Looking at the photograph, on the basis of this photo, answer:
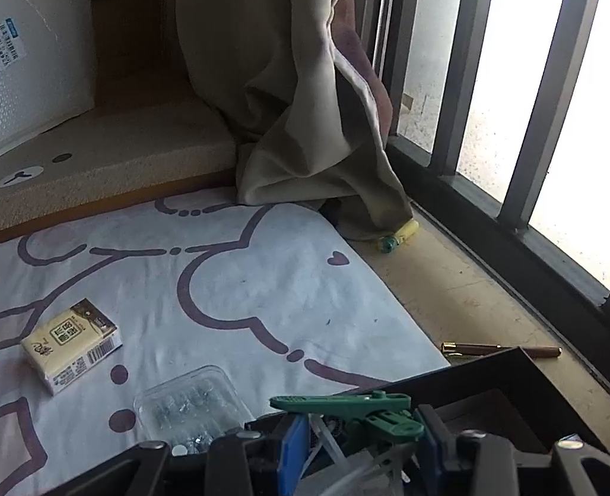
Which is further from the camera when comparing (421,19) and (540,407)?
(421,19)

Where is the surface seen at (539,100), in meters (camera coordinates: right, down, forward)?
(0.209, -0.144, 0.352)

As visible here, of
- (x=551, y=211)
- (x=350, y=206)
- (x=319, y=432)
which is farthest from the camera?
(x=350, y=206)

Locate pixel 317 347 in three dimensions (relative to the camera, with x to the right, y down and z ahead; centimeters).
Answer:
(1.0, 8.0, 35.2)

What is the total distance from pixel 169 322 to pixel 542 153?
0.371 meters

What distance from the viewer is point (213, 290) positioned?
40.5 centimetres

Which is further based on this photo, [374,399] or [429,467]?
[374,399]

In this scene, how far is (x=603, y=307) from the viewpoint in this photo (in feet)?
1.054

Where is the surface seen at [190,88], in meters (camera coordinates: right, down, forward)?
(-0.208, -0.287, 0.741)

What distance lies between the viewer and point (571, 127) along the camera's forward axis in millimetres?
353

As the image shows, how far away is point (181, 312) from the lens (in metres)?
0.378

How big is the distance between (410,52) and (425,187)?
0.199 m

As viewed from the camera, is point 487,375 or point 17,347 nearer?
point 487,375

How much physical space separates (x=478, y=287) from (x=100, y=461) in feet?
1.483

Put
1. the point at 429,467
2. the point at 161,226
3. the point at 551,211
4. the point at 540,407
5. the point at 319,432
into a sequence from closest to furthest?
1. the point at 429,467
2. the point at 319,432
3. the point at 540,407
4. the point at 551,211
5. the point at 161,226

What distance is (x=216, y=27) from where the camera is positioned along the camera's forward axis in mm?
607

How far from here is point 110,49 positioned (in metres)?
0.789

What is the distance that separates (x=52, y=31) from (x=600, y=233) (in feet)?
2.637

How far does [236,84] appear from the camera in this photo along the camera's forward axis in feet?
2.061

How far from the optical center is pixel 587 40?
0.300 m

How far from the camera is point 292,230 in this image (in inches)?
19.58

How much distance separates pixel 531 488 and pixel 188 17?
73.3 cm

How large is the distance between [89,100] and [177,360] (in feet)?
1.850
